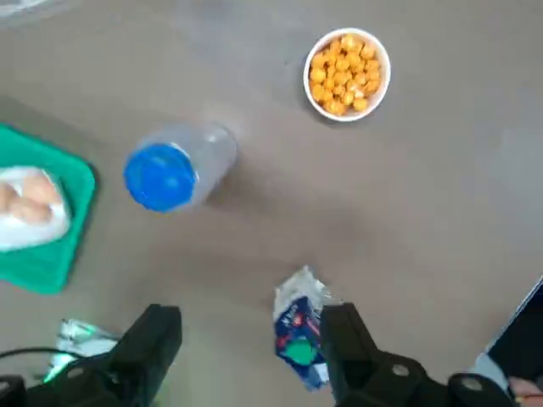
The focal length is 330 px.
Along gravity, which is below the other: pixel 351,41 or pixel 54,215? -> Pixel 54,215
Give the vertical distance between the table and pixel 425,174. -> Approximately 0.0 cm
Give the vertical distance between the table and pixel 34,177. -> Approximately 2.2 cm
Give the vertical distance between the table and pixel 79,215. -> Approximately 2.3 cm
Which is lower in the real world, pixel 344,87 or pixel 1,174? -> Pixel 1,174
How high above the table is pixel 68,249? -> Approximately 2.4 cm
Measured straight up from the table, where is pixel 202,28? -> Approximately 0.0 cm
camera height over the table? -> Approximately 53.7 cm
